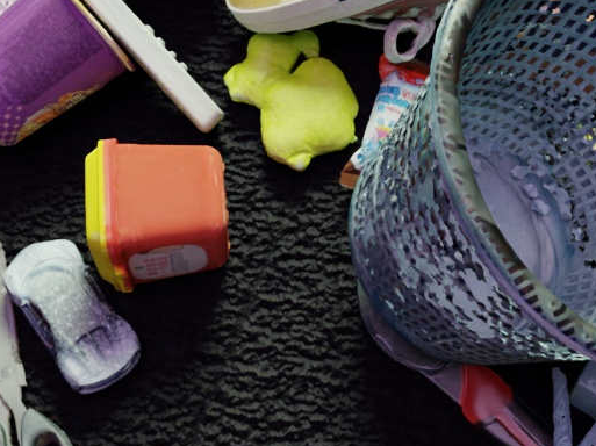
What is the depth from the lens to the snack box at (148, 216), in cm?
64.5
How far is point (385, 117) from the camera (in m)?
0.689
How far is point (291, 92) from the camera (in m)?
0.694
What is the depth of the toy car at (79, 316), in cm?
64.5
